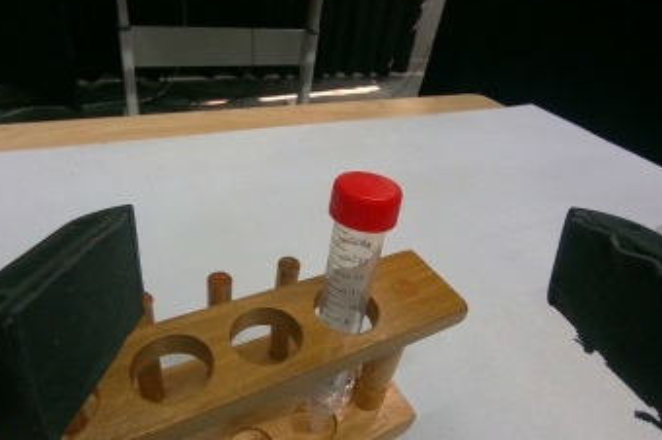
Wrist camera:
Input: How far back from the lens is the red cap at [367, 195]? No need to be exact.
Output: 12 centimetres or so.
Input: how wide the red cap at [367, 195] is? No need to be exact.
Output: Around 2 centimetres across.
